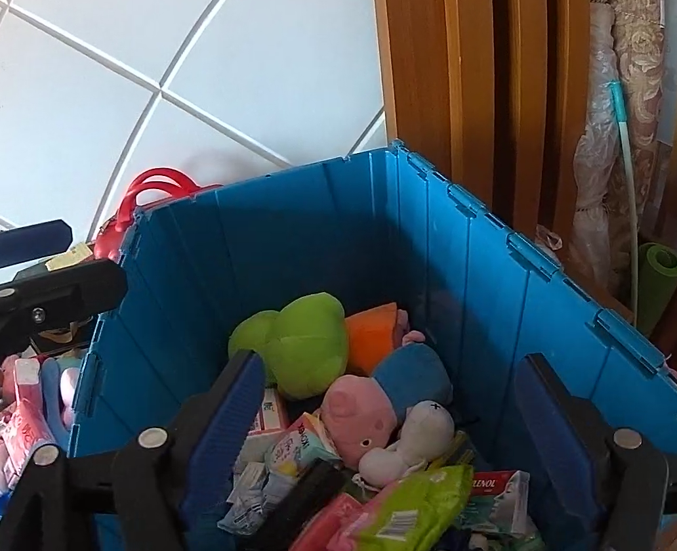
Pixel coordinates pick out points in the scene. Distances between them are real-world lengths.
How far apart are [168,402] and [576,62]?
0.987 m

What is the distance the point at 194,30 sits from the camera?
627mm

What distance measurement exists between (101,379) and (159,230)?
31.1cm

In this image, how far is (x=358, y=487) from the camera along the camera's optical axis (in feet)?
1.311

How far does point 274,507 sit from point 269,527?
2.3 cm

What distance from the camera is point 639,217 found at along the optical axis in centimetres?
97.8

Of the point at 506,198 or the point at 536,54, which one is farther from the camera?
the point at 506,198

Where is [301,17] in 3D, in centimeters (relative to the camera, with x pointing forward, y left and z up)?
(66.7, 8.6, 49.5)

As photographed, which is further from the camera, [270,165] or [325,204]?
[270,165]

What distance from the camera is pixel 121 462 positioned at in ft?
0.242

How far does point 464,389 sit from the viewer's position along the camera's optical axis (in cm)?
48.6

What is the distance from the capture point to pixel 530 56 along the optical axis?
0.666 meters

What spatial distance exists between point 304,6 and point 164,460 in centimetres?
80.4

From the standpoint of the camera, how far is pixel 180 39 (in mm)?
628

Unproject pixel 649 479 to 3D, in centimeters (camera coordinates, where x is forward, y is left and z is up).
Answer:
(5.7, -6.2, -4.4)

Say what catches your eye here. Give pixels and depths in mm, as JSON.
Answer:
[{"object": "rolled mat", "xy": [627, 69], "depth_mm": 738}, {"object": "black roll", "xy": [292, 509], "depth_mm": 364}, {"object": "green plush", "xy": [296, 338], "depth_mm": 500}, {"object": "blue plastic crate", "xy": [322, 226], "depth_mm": 623}, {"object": "white plush", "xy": [414, 437], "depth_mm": 439}, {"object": "pink pig plush", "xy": [361, 410], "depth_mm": 458}]

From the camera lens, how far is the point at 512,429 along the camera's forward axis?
0.384 m

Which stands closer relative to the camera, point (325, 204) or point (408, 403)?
point (408, 403)
